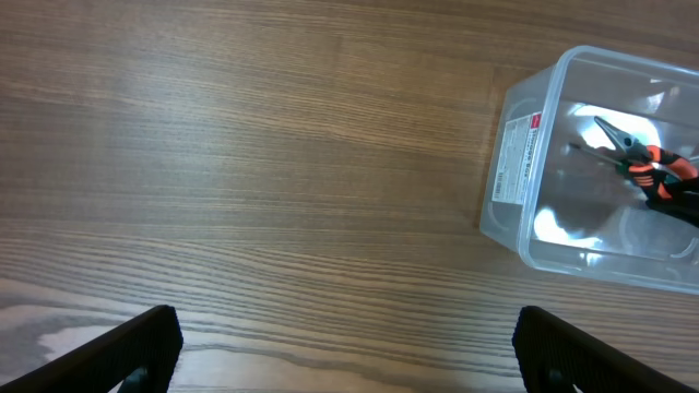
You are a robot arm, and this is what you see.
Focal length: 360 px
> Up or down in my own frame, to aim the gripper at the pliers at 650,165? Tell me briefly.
Move the gripper down.
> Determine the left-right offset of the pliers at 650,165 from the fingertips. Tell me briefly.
Roughly 0.325 m right.
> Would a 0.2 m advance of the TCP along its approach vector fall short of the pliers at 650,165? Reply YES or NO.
YES
